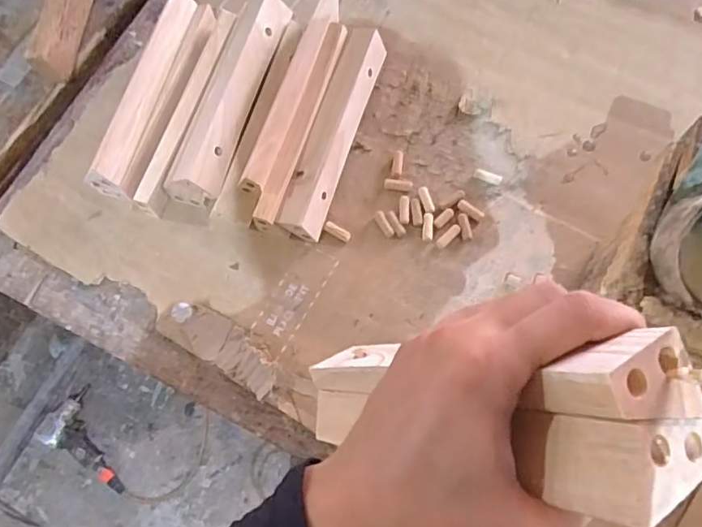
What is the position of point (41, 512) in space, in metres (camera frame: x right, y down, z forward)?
(-0.684, 0.551, 1.234)

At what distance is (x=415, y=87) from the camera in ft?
2.12

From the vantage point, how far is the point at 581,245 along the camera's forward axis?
58.1 cm

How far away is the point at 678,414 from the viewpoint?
191 millimetres

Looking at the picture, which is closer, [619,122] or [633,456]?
[633,456]

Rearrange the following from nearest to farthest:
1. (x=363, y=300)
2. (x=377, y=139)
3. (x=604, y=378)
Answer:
(x=604, y=378) < (x=363, y=300) < (x=377, y=139)

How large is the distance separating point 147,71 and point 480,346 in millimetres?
541

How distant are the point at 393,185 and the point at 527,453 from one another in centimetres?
41.9

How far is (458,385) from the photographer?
0.20m

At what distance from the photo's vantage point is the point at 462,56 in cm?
65.8

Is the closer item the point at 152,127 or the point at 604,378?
the point at 604,378

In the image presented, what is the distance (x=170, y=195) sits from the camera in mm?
598

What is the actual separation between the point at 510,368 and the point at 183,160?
1.537 ft

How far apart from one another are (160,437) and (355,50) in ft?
3.36

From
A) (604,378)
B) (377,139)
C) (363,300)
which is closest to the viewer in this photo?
(604,378)

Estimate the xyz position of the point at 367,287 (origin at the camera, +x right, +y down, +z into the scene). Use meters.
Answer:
(0.017, 0.025, 0.573)

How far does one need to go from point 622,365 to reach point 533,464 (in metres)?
0.06

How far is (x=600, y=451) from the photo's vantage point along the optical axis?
0.19 metres

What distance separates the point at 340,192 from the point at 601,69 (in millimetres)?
339

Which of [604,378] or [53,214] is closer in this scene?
[604,378]

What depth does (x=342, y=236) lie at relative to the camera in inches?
23.18

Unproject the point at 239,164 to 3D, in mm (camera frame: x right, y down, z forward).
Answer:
(-119, -106, 598)

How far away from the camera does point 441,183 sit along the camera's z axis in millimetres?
607
